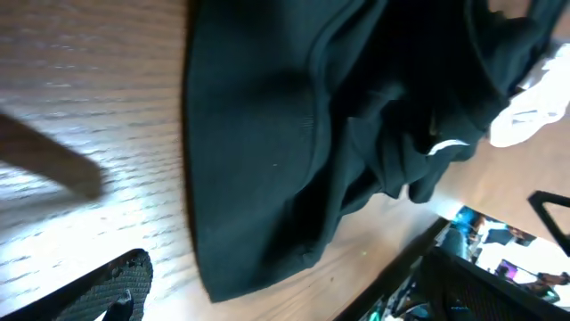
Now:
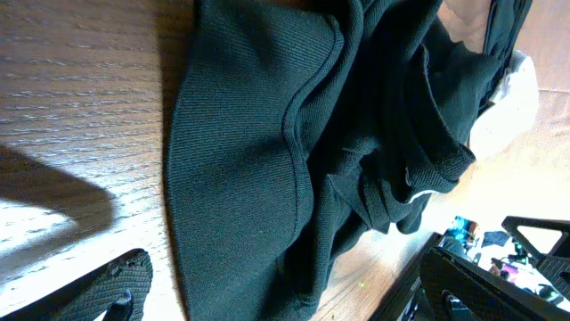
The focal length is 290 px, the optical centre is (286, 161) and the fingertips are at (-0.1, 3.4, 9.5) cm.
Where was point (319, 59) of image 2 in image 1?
out of view
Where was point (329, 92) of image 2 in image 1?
[361, 29]
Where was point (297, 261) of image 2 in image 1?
[307, 207]
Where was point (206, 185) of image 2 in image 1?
[224, 106]
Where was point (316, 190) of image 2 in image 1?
[334, 134]
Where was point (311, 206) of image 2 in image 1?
[327, 150]
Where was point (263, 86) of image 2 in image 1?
[289, 11]
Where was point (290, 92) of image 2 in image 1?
[319, 22]
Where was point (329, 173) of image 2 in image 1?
[351, 116]
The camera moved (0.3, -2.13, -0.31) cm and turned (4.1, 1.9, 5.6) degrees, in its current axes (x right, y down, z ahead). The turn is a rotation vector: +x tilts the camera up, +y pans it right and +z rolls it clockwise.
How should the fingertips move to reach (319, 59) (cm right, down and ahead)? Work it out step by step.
Match in image 1: out of view, so can't triangulate
Estimated depth ~ 12.9 cm
Right of the camera = (x - centre x) * depth / focal length = (319 - 286) * 12.9 / 290 = 1.5 cm
Down from the camera = (y - centre y) * depth / focal length = (59 - 161) * 12.9 / 290 = -4.5 cm
From the fingertips = (right, down, depth) - fingertips = (1.5, -4.5, 12.9) - (-0.1, 3.4, 9.5) = (1.6, -7.9, 3.4) cm
Would the fingertips close on that exact spot? no
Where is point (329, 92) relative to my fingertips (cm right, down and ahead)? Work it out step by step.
Match in image 1: (361, 29)
Lens distortion: small
With the camera's turn undone = (361, 29) rotated by (-4.1, -1.9, -5.6) degrees = (337, 48)
Parallax in y = 48 - 92 = -44 px
Pixels from centre = 48 - 161 = -113 px
Depth = (focal length * move down - pixels from centre * move ahead) / parallax = (290 * (-2.13) - (-113) * (-0.31)) / (-44) = (-617.7 - 35.03) / (-44) = -652.73 / (-44) = 14.8 cm
Right of the camera = (x - centre x) * depth / focal length = (329 - 286) * 14.8 / 290 = 2.2 cm
Down from the camera = (y - centre y) * depth / focal length = (92 - 161) * 14.8 / 290 = -3.5 cm
From the fingertips = (right, down, depth) - fingertips = (2.2, -3.5, 14.8) - (-0.1, 3.4, 9.5) = (2.3, -6.9, 5.3) cm
Would the fingertips close on that exact spot? no
